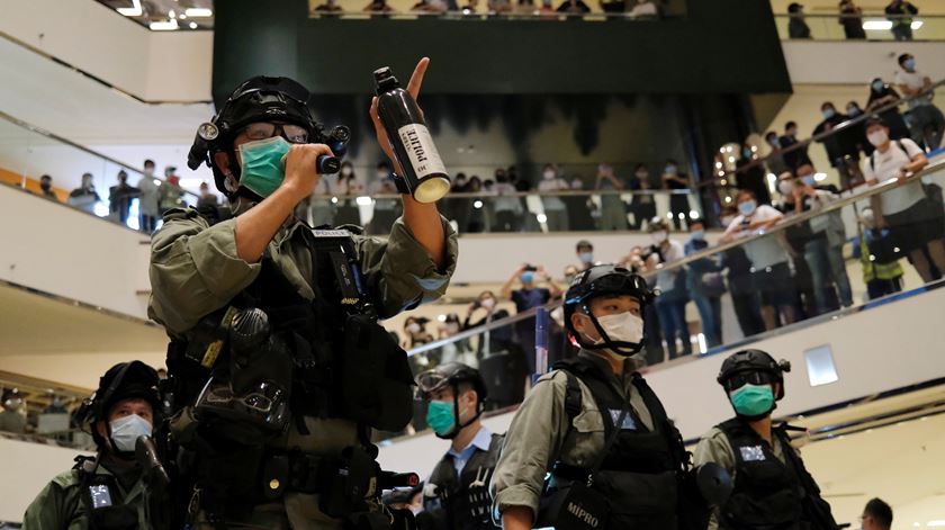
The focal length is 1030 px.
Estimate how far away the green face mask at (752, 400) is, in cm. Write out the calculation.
Endpoints: (729, 400), (775, 400)
Actual size: about 22.8 cm
Apparent size = 775 - 729 = 46 px
Distance from the camera = focal length * actual size / apparent size = 1030 * 22.8 / 46 = 510.5 cm
